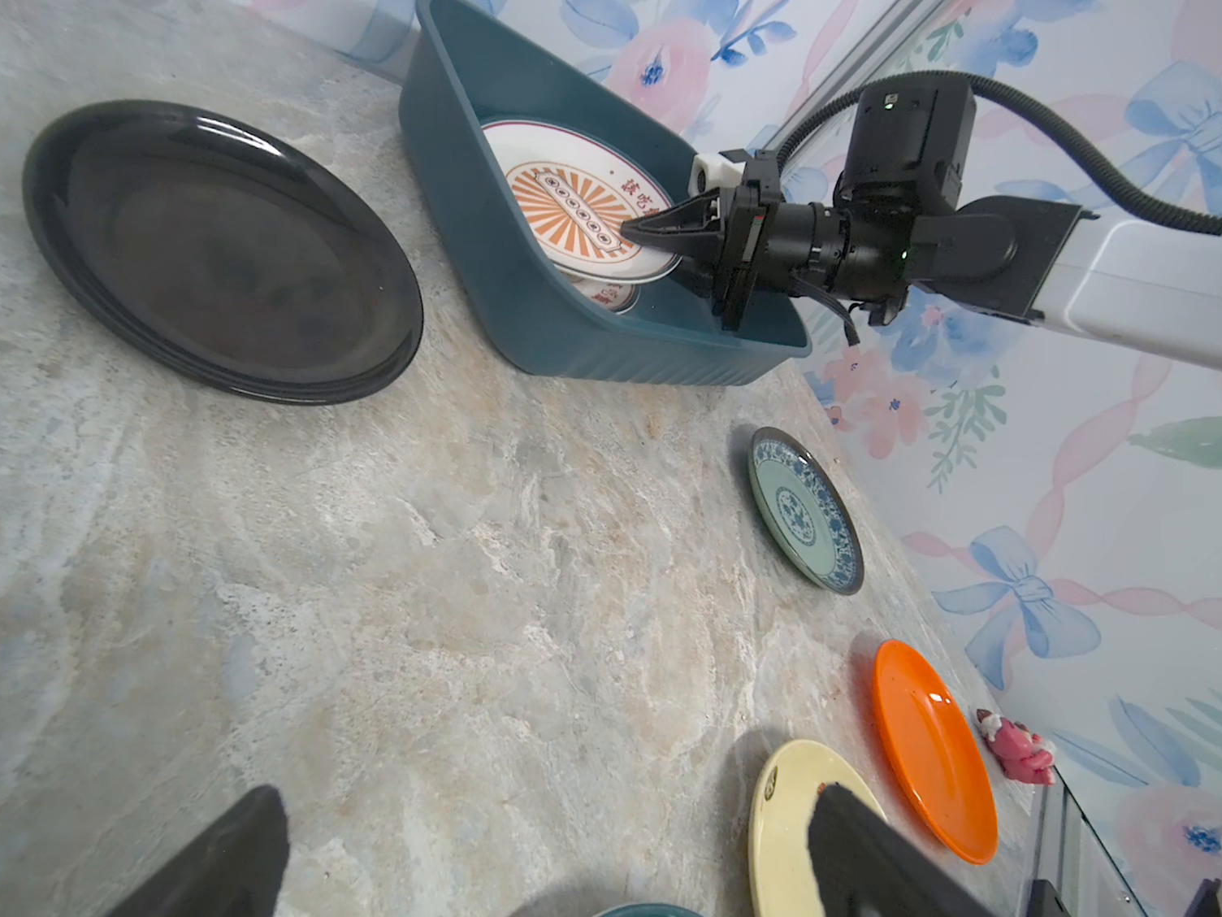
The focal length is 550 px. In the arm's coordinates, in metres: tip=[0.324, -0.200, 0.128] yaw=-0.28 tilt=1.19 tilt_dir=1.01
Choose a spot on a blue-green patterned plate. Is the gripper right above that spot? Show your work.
Blue-green patterned plate: at (813, 533)
Going straight down, the gripper lands at: (345, 860)
Error right in the image ≈ 0.357 m
Error up in the image ≈ 0.246 m
Image right, in the arm's axes = (cos(yaw), sin(yaw)) = (cos(-0.28), sin(-0.28)) = (0.961, -0.276)
Image up, in the arm's axes = (-sin(yaw), cos(yaw)) = (0.276, 0.961)
Move = error right * image right + error up * image up = 0.357 * (0.961, -0.276) + 0.246 * (0.276, 0.961) = (0.411, 0.138) m
Target = tip + move = (0.324, -0.200) + (0.411, 0.138) = (0.735, -0.062) m
Length of the move = sqrt(0.411^2 + 0.138^2) = 0.434 m
Lined up (within 0.02 m)? 0.434 >= 0.02, so no
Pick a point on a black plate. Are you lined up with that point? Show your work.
Black plate: at (206, 238)
Going straight down, the gripper lands at: (345, 860)
Error right in the image ≈ -0.114 m
Error up in the image ≈ 0.212 m
Image right, in the arm's axes = (cos(yaw), sin(yaw)) = (cos(-0.28), sin(-0.28)) = (0.961, -0.276)
Image up, in the arm's axes = (-sin(yaw), cos(yaw)) = (0.276, 0.961)
Move = error right * image right + error up * image up = -0.114 * (0.961, -0.276) + 0.212 * (0.276, 0.961) = (-0.051, 0.235) m
Target = tip + move = (0.324, -0.200) + (-0.051, 0.235) = (0.273, 0.035) m
Length of the move = sqrt((-0.051)^2 + 0.235^2) = 0.240 m
Lined up (within 0.02 m)? 0.240 >= 0.02, so no
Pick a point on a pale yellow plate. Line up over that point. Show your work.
Pale yellow plate: at (803, 767)
Going straight down, the gripper lands at: (345, 860)
Error right in the image ≈ 0.254 m
Error up in the image ≈ 0.055 m
Image right, in the arm's axes = (cos(yaw), sin(yaw)) = (cos(-0.28), sin(-0.28)) = (0.961, -0.276)
Image up, in the arm's axes = (-sin(yaw), cos(yaw)) = (0.276, 0.961)
Move = error right * image right + error up * image up = 0.254 * (0.961, -0.276) + 0.055 * (0.276, 0.961) = (0.259, -0.017) m
Target = tip + move = (0.324, -0.200) + (0.259, -0.017) = (0.583, -0.217) m
Length of the move = sqrt(0.259^2 + (-0.017)^2) = 0.260 m
Lined up already (within 0.02 m)? 0.260 >= 0.02, so no
